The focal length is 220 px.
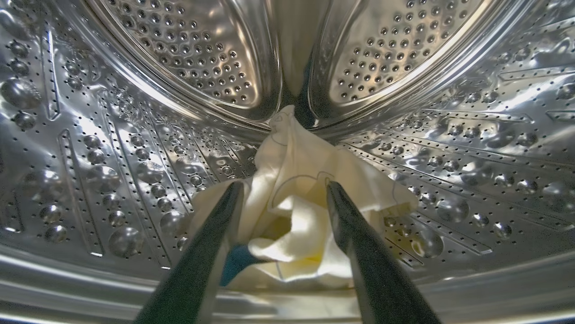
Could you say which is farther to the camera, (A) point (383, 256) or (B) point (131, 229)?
(B) point (131, 229)

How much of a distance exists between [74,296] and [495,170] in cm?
27.7

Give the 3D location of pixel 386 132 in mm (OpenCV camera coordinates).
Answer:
(114, -28, 249)

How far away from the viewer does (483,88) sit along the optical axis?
193 millimetres

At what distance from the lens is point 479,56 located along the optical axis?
0.199m

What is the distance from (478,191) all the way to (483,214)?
20 millimetres

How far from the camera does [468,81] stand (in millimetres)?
205

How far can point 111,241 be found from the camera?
0.479ft

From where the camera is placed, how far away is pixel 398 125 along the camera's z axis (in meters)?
0.244

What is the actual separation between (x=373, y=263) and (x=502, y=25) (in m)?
0.252

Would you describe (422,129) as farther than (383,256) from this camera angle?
Yes

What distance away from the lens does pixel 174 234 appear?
0.173 m

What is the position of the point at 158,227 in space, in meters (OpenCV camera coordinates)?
(-0.100, 0.055, 0.170)

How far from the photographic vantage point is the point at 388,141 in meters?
0.243

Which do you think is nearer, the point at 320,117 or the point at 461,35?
the point at 461,35

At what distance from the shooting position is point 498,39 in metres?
0.187

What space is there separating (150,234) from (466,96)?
0.984 feet

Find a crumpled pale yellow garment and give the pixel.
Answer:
(292,216)
